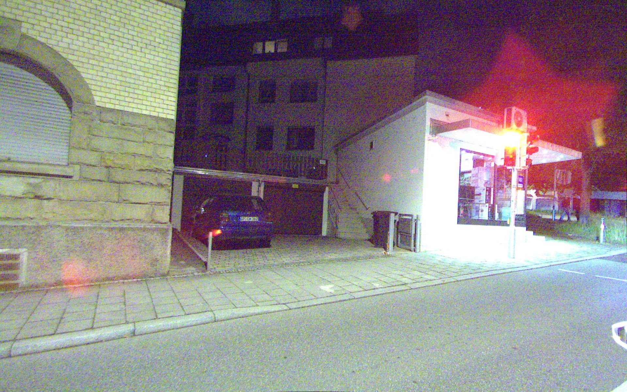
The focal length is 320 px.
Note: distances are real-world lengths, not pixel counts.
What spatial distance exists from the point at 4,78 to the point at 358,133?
36.7ft

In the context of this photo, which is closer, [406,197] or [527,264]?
[527,264]

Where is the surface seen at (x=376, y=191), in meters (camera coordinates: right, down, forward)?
(2.20, -0.24, 11.77)

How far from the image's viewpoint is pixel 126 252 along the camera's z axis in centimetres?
525

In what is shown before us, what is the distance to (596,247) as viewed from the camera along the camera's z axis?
10413mm

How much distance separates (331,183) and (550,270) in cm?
1032

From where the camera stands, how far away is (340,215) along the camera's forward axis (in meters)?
13.0

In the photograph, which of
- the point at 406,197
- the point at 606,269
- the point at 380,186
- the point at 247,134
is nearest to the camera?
the point at 606,269

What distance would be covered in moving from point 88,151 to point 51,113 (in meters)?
0.78

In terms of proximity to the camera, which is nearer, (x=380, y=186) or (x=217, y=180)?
(x=380, y=186)

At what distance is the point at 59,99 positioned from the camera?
502cm

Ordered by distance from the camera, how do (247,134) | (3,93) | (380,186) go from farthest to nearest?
(247,134) → (380,186) → (3,93)

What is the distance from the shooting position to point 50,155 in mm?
4969

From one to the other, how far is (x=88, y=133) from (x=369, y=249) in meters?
6.59

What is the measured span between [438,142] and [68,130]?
8.56 metres

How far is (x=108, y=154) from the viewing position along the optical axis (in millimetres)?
5148

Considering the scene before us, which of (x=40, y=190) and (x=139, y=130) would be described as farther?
(x=139, y=130)

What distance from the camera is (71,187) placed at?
492cm

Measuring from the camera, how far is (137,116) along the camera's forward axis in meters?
5.41

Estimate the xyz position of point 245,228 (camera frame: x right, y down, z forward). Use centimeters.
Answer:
(-179, 73, 811)

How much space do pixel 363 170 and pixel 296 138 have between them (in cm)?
831

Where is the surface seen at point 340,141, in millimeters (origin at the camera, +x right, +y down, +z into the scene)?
(1232, -2678, 15914)

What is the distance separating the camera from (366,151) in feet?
41.8
